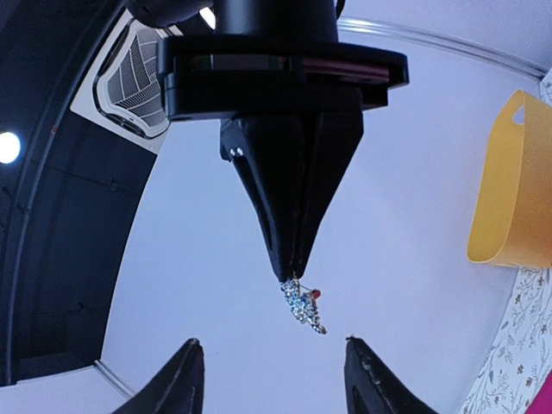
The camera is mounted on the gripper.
**What's the range from the camera to pixel x=454, y=102 (feet)? Round it. Digits only.**
2

**Which is the far one, pixel x=97, y=310 or the yellow plastic box at pixel x=509, y=198?**
pixel x=97, y=310

**Which would the camera see as farther away: pixel x=61, y=273 or pixel x=296, y=112?**
pixel x=61, y=273

